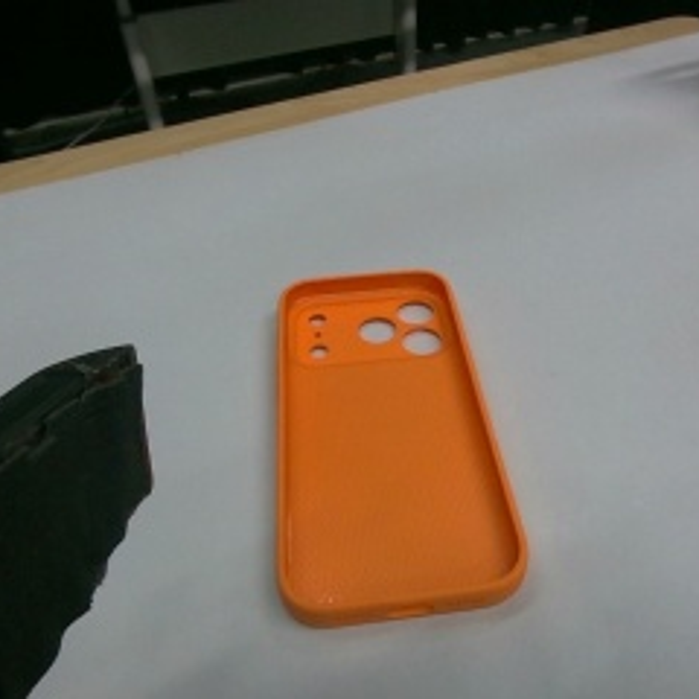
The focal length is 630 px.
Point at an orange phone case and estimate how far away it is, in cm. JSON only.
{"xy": [400, 546], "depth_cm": 19.7}
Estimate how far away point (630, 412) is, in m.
0.24
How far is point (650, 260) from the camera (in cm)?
31.5
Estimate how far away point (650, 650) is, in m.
0.17
